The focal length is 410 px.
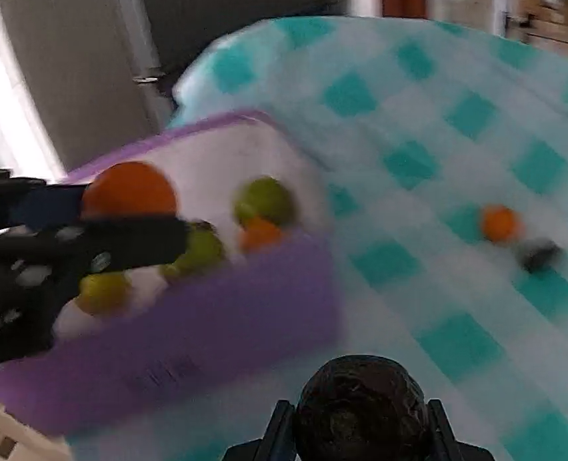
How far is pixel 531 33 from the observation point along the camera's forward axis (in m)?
3.56

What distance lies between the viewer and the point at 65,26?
68.9 centimetres

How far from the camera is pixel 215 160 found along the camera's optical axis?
0.47 meters

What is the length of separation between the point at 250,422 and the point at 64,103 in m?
0.93

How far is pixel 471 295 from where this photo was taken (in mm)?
334

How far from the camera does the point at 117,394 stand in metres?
0.28

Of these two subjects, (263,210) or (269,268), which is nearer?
(269,268)

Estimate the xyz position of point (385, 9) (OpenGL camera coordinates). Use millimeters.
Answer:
(266, 686, -1096)

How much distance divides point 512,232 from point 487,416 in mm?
196

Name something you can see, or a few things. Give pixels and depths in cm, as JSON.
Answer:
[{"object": "purple box", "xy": [197, 349], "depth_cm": 27.7}]

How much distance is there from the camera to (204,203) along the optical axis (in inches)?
19.56

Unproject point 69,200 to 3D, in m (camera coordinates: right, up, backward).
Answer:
(-0.089, 0.016, -0.154)

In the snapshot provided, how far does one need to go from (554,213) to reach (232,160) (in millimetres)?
364

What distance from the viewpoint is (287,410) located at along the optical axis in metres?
0.11

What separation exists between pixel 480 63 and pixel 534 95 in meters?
0.09

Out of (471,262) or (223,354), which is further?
(471,262)

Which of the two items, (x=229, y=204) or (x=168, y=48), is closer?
(x=229, y=204)

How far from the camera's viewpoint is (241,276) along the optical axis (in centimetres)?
25.0
